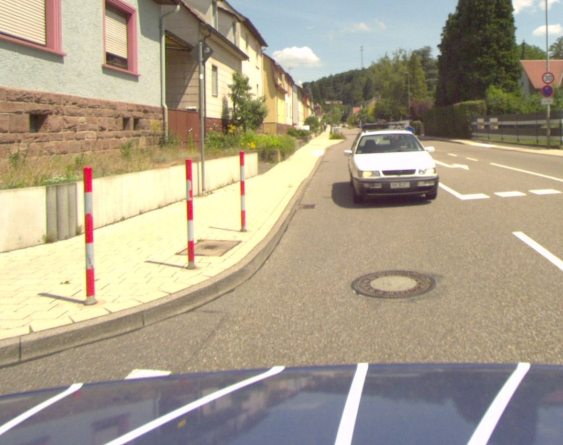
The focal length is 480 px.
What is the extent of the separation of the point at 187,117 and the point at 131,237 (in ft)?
34.0

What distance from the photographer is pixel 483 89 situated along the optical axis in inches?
1374

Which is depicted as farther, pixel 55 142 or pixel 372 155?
pixel 372 155

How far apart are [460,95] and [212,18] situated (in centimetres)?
2584

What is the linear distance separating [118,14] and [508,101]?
28.7 m

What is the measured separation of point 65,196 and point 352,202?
5097mm

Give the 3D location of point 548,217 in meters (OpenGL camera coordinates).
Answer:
(4.34, 0.04, -7.26)

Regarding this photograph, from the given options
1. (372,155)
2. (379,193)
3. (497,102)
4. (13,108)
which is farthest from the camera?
(497,102)

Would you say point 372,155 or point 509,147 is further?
point 509,147

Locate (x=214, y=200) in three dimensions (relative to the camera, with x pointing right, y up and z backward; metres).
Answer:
(-1.31, 0.50, -10.51)

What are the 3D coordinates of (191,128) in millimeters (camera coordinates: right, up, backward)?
(-3061, 3401, -17474)

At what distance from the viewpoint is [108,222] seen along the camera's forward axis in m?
7.44

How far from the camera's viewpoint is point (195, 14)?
1842 centimetres

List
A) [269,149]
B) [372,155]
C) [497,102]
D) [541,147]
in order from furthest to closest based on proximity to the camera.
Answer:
[497,102]
[541,147]
[269,149]
[372,155]

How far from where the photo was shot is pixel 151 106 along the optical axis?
13.8m

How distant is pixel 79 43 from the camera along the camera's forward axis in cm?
979

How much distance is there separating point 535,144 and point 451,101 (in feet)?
62.6

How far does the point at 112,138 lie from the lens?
11.6 meters

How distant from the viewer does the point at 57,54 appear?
927cm

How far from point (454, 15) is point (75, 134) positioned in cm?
4418

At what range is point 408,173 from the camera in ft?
30.0

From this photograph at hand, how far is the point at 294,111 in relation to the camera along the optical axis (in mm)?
58473

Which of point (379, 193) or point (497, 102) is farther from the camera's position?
point (497, 102)
